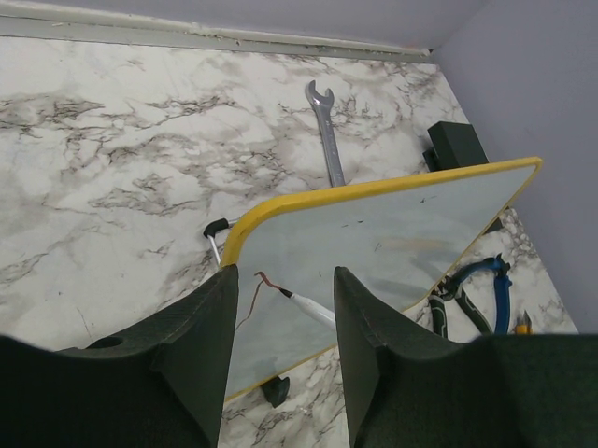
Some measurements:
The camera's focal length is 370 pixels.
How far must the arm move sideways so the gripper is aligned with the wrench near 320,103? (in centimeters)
3 centimeters right to line up with the wrench near 320,103.
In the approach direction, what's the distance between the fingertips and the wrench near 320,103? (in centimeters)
The wrench near 320,103: 37 centimeters.
